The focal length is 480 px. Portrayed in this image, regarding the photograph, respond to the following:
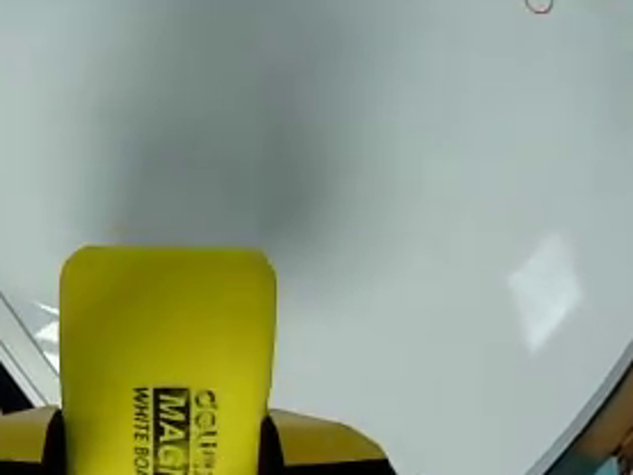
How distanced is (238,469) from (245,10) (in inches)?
7.02

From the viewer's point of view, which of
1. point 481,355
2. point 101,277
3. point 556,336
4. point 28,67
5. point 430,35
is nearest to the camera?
point 101,277

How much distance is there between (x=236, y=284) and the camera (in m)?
0.101

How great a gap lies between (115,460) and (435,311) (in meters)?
0.178

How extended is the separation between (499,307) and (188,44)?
205 millimetres

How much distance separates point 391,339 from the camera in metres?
0.227

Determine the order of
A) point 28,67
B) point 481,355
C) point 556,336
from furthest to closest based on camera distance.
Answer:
point 556,336, point 481,355, point 28,67

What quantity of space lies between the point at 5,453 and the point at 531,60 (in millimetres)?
302

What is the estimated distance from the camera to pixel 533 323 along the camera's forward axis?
0.868ft

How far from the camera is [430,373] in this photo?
238mm

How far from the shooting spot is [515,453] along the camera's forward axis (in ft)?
0.894

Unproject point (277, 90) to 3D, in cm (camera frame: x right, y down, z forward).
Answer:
(-1.5, -6.3, 20.0)

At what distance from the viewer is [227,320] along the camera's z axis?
98 mm

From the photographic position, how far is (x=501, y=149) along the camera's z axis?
24.7 centimetres

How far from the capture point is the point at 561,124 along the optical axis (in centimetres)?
26.7

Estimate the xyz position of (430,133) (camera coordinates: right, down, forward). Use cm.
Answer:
(5.8, -4.9, 22.9)

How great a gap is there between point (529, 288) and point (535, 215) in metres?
0.040

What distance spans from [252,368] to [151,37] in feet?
0.480

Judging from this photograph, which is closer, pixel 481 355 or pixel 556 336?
pixel 481 355

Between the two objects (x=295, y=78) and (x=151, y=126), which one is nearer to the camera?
(x=151, y=126)

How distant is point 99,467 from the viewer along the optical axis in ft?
0.287

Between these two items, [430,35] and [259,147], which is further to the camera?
[430,35]

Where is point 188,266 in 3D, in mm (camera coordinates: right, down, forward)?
(-26, 6, 97)
